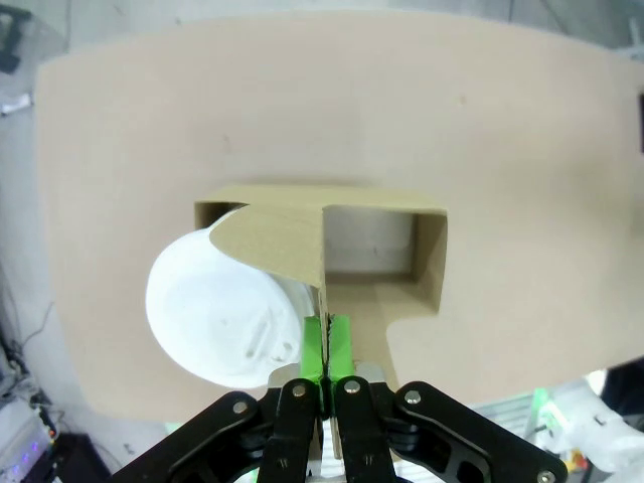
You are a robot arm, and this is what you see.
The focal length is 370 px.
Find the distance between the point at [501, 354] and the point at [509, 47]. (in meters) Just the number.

0.467

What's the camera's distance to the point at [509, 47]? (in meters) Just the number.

0.419

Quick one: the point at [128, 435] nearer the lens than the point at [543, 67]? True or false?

False

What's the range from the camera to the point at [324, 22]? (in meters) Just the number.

0.411

